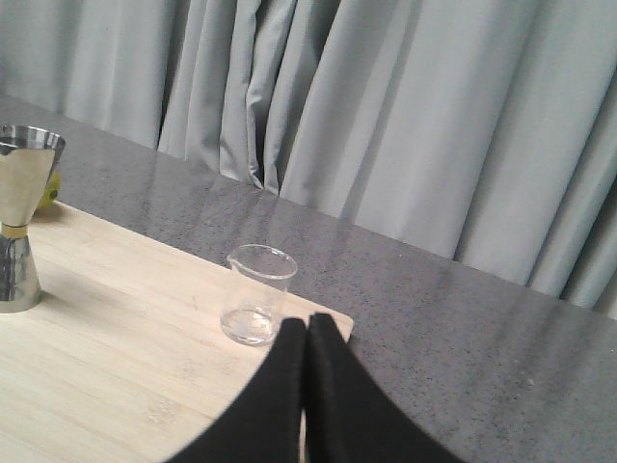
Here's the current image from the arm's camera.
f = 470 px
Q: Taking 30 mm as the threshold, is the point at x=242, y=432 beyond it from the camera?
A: yes
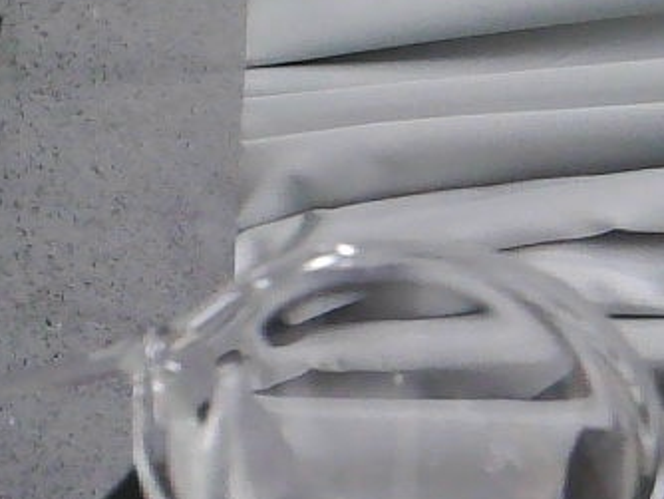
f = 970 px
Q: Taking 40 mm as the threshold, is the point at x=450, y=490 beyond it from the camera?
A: yes
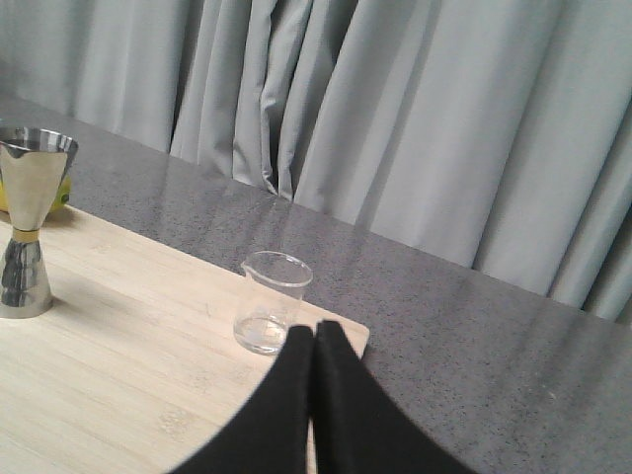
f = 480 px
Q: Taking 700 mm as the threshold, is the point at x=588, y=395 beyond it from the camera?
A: no
